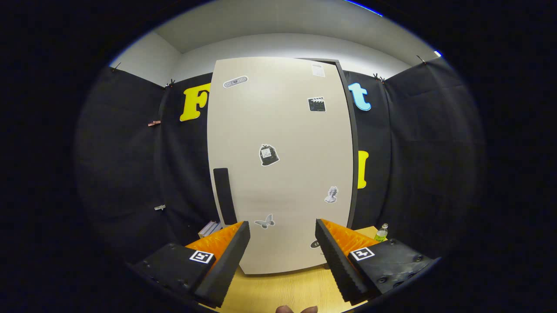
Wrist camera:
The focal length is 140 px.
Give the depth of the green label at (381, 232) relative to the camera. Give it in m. 0.474 m
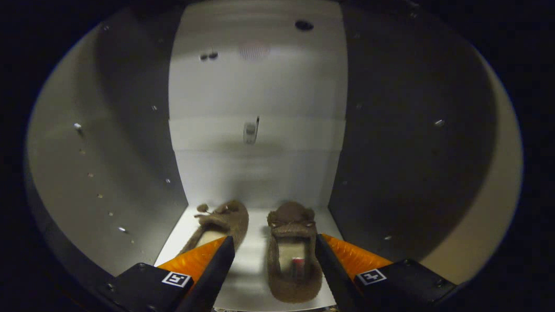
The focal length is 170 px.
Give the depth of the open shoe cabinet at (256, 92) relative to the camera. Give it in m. 0.275 m
